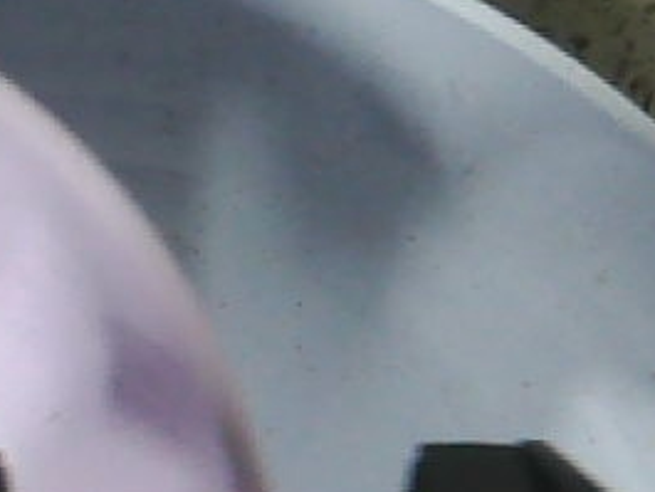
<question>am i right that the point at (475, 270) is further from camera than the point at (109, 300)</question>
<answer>Yes</answer>
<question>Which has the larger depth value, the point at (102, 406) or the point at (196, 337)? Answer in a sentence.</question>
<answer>When the point at (102, 406) and the point at (196, 337) are compared by camera distance, the farther is the point at (102, 406).</answer>
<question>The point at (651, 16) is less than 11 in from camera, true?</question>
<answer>Yes</answer>
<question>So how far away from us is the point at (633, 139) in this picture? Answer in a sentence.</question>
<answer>Seen from the camera, the point at (633, 139) lies at a depth of 5.7 in.</answer>
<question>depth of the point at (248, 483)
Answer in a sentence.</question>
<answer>The image puts the point at (248, 483) at a depth of 4.6 in.</answer>
